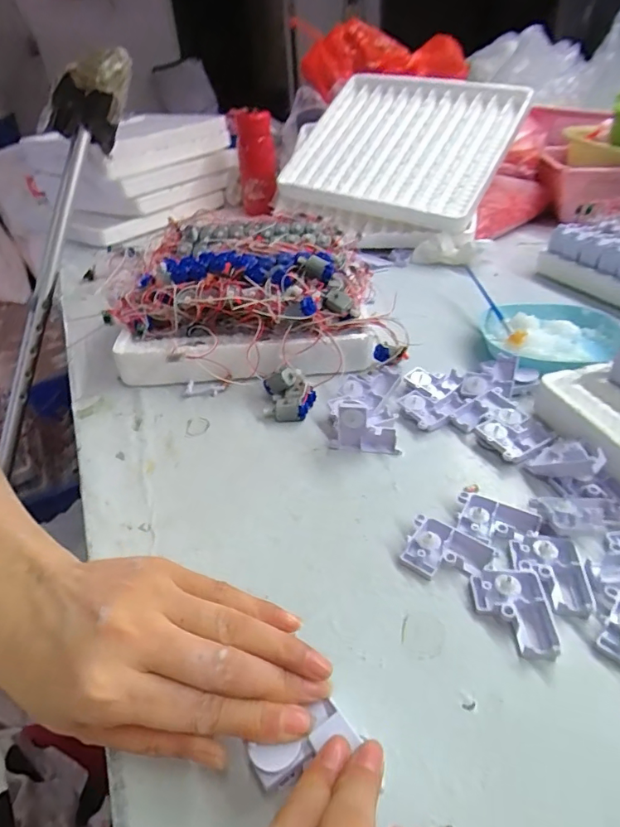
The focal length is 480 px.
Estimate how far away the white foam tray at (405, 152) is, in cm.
78.5
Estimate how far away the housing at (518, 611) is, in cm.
25.9
